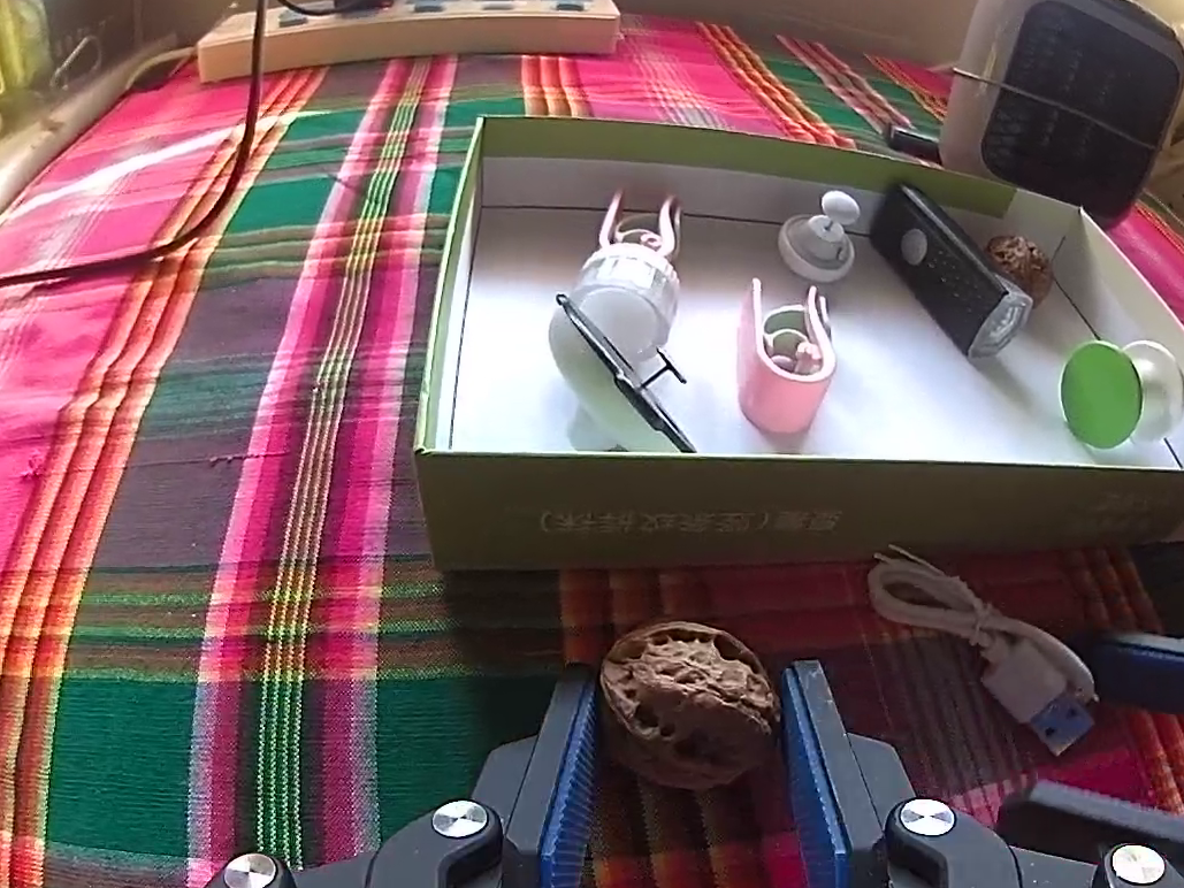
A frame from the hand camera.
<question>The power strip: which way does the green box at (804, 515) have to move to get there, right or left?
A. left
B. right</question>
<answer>A</answer>
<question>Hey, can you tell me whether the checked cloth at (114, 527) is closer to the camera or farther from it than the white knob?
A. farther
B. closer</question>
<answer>B</answer>
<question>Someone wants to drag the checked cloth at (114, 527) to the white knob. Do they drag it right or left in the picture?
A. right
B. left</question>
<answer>A</answer>
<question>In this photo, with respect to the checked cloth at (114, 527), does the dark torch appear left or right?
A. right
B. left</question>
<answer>A</answer>
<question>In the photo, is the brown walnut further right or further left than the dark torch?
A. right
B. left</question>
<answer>B</answer>
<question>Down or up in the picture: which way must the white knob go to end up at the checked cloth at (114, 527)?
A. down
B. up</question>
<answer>A</answer>
